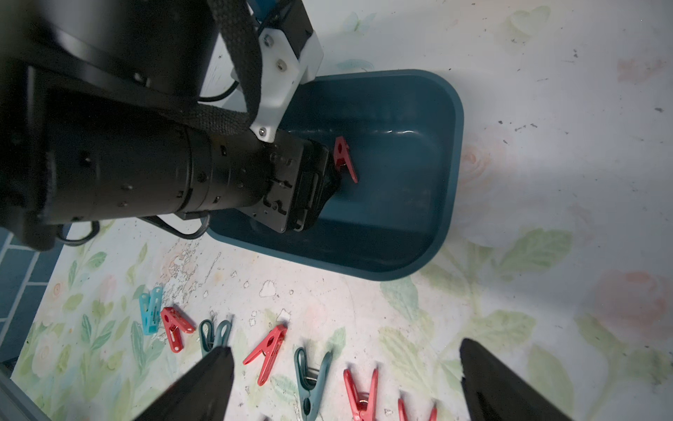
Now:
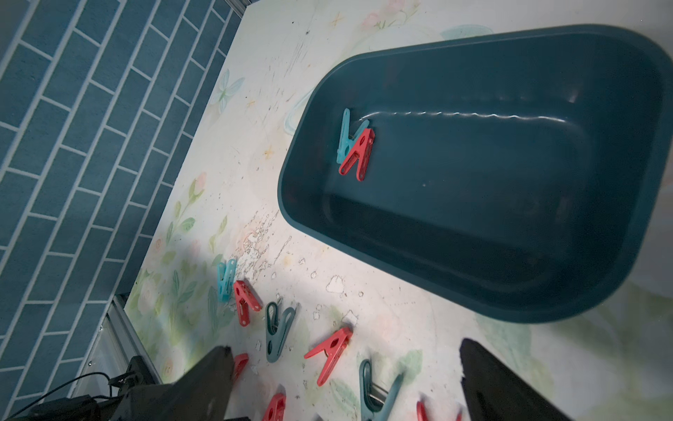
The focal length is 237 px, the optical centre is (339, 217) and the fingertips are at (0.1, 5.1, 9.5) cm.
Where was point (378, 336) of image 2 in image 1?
[309, 325]
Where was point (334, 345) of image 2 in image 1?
[270, 343]
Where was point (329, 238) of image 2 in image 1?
[259, 246]
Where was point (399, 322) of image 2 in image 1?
[325, 309]
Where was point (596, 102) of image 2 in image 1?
[433, 120]
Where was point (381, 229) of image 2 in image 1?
[303, 232]
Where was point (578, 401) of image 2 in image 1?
[449, 332]
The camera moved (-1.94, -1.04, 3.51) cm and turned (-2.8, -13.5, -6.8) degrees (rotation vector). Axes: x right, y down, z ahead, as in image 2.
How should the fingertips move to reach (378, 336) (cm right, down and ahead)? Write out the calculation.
Same point in image 1: (309, 325)
Lens distortion: small
Without the rotation = (309, 325) rotated by (2.8, 13.5, 6.8) degrees = (353, 310)
Parallax in y = 310 − 336 = -26 px
Pixels from centre = 310 − 217 = 93 px
Depth = (focal length × move down − pixels from centre × move ahead) ÷ parallax = (237 × (-1.04) − 93 × 3.51) ÷ (-26) = (-246.48 − 326.43) ÷ (-26) = -572.91 ÷ (-26) = 22.0 cm
Right of the camera ≈ 3.6 cm
Down from the camera ≈ 10.3 cm
Offset = (right, down, depth) − fingertips = (3.6, 10.3, 22.0) − (0.1, 5.1, 9.5) = (3.5, 5.2, 12.5) cm
Between the fingers? no
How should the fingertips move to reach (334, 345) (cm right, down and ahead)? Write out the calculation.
Same point in image 1: (270, 343)
Lens distortion: small
Without the rotation = (270, 343) rotated by (2.8, 13.5, 6.8) degrees = (316, 318)
Parallax in y = 318 − 345 = -27 px
Pixels from centre = 318 − 217 = 101 px
Depth = (focal length × move down − pixels from centre × move ahead) ÷ parallax = (237 × (-1.04) − 101 × 3.51) ÷ (-27) = (-246.48 − 354.51) ÷ (-27) = -600.99 ÷ (-27) = 22.3 cm
Right of the camera ≈ -0.5 cm
Down from the camera ≈ 11.2 cm
Offset = (right, down, depth) − fingertips = (-0.5, 11.2, 22.3) − (0.1, 5.1, 9.5) = (-0.6, 6.1, 12.8) cm
Between the fingers? no
